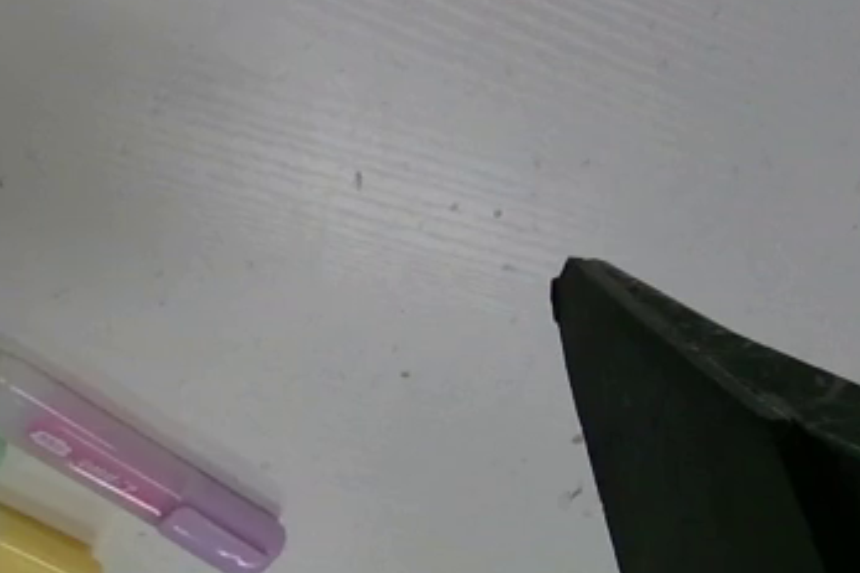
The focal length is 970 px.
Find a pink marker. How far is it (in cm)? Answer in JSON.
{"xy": [58, 425], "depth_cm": 28.8}
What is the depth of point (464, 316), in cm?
29.9
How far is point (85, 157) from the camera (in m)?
0.26
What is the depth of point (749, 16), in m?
0.26
